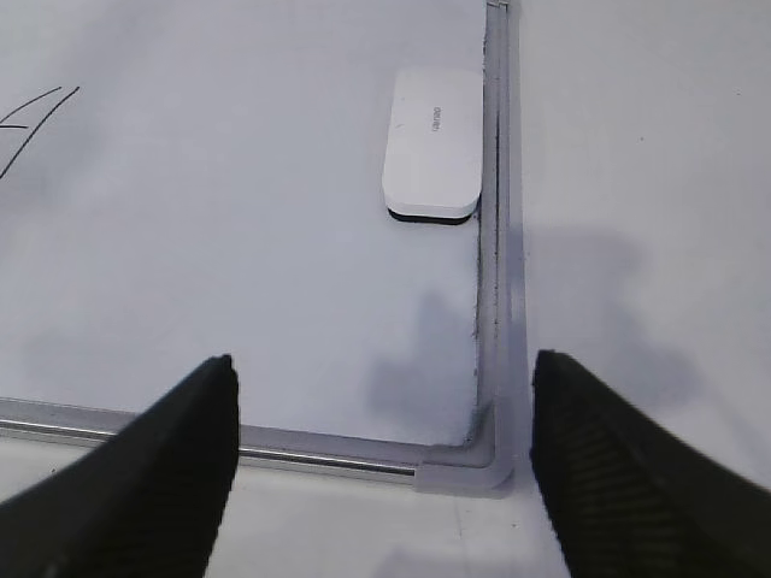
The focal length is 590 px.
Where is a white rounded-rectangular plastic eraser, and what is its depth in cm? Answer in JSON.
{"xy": [431, 171], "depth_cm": 37.5}
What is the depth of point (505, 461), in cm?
28.9
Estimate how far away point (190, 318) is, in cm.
34.6
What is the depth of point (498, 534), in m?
0.284
